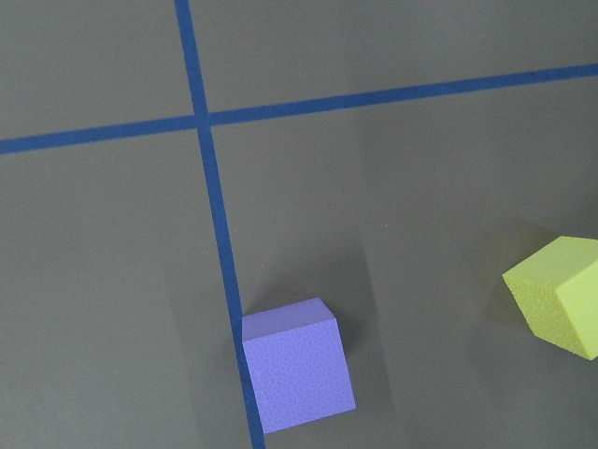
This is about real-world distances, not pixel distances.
Checking: how far is the spot at pixel (348,412) from the spot at pixel (567,21)? Tell me briefly.
Approximately 0.367 meters.
Along the viewing direction, how far away is the spot at pixel (156,33)? Tell me briefly.
Roughly 0.310 meters from the viewpoint.
I'd like the distance from the camera to the spot at pixel (348,412). Tell me briefly.
0.345 meters from the camera.
